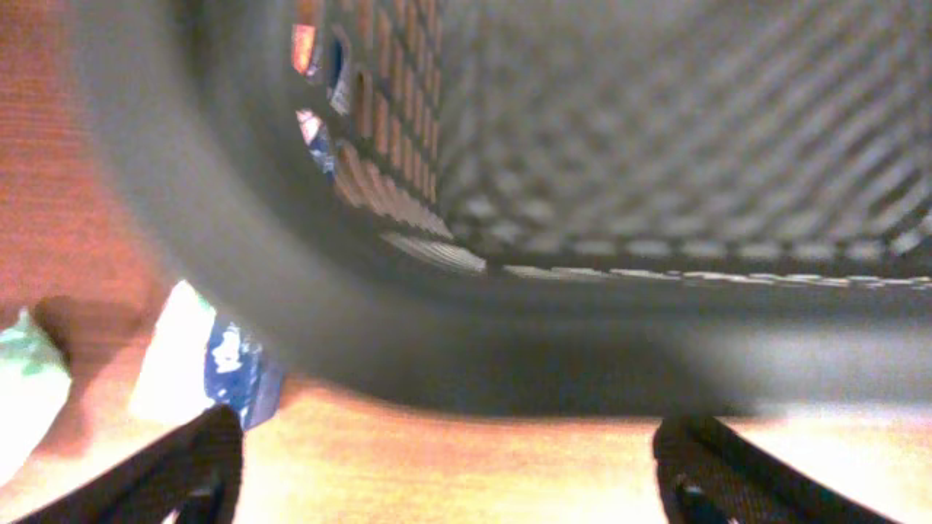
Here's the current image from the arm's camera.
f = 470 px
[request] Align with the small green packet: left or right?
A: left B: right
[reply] A
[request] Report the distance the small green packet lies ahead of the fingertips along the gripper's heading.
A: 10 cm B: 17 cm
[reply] B
